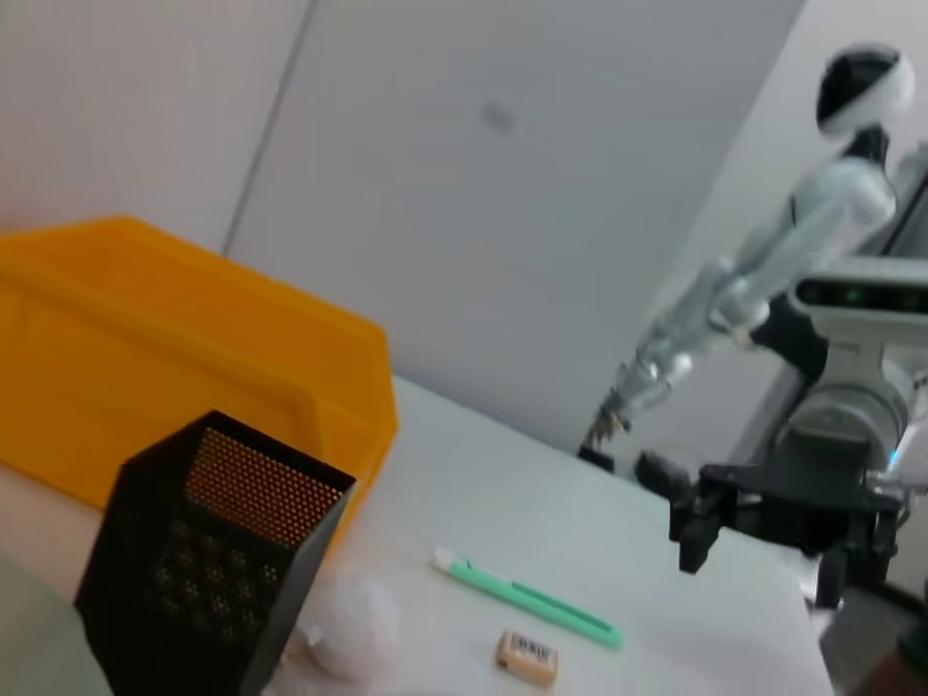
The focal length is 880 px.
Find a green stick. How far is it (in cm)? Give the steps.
Location: (529, 603)
Opposite edges: (432, 556), (623, 641)
Span in the image = sqrt((623 - 432)**2 + (641 - 556)**2) = 209 px
Actual span ~ 12.8 cm
Depth = focal length * actual span / span in the image = 880 * 12.8 / 209 = 53.9 cm
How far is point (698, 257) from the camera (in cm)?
243.6
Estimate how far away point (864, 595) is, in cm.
282.7
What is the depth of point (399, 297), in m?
0.854
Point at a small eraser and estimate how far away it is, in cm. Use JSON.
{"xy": [527, 656], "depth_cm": 48.3}
